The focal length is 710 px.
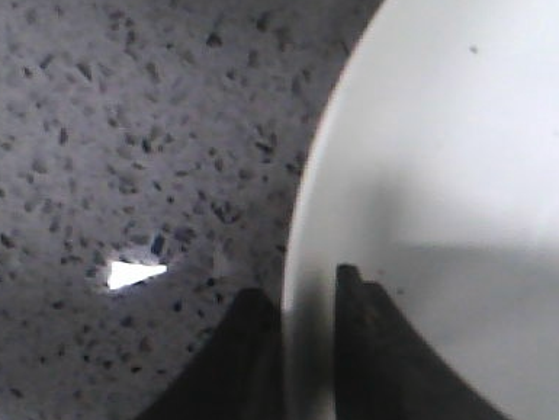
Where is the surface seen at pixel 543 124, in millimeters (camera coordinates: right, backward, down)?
(47, -126, -15)

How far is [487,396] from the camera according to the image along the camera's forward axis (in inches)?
5.20

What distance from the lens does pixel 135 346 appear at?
132 millimetres

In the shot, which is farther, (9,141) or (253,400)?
(9,141)

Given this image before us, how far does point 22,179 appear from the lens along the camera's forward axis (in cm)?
13.0

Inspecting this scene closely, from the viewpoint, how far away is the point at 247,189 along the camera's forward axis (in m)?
0.127

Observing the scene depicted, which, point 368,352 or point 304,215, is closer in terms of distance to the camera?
point 368,352

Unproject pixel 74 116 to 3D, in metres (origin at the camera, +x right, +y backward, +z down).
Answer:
(-0.036, -0.128, -0.017)

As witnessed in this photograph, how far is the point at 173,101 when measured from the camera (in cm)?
12.6

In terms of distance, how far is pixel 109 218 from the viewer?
0.424 ft

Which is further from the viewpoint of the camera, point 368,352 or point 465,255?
point 465,255

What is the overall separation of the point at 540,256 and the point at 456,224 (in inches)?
0.65

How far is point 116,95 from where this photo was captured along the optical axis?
0.416 feet

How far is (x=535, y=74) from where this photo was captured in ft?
0.406

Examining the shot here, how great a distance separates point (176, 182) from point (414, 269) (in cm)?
4.6

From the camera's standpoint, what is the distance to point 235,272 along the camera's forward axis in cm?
12.9

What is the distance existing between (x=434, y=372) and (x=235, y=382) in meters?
0.025

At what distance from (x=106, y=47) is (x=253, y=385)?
0.068m

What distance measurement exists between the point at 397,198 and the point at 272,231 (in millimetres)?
23

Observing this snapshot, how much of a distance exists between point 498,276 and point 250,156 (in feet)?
0.165

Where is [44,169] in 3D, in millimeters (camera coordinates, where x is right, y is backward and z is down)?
(-42, -129, -7)
